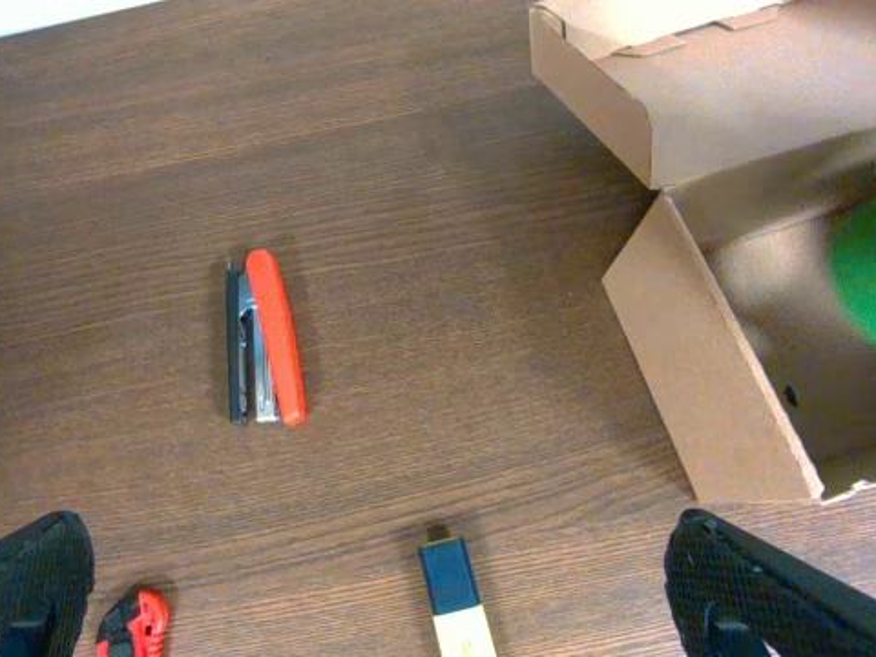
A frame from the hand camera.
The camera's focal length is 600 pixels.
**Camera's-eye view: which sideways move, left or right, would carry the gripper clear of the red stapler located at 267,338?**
right

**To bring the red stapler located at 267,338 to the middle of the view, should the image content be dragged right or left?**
right

